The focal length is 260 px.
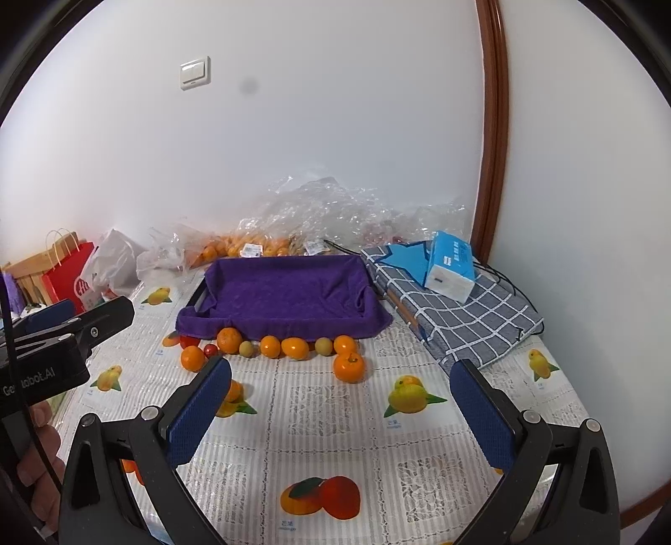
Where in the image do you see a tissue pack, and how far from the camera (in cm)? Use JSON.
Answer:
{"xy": [451, 273], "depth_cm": 42.7}

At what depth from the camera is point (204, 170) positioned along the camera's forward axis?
0.582 metres

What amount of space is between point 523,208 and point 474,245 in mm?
217

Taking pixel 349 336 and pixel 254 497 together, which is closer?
pixel 254 497

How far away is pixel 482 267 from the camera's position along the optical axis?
1.900 feet

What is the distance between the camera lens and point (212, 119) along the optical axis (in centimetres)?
50.8

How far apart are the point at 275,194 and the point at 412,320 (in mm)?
468

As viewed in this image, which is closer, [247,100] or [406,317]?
[406,317]

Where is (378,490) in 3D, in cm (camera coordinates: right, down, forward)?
(4.0, 21.6, 20.8)

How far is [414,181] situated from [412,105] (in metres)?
0.212

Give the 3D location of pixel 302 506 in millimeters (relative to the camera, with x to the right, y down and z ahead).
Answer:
(-39, 227, 192)

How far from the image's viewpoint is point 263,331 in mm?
384

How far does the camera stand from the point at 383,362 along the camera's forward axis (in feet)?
1.186

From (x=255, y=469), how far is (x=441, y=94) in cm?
84.4

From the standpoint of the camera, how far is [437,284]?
1.479ft

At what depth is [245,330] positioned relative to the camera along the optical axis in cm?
38.4

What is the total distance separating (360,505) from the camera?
0.194 meters

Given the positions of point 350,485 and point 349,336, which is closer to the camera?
point 350,485
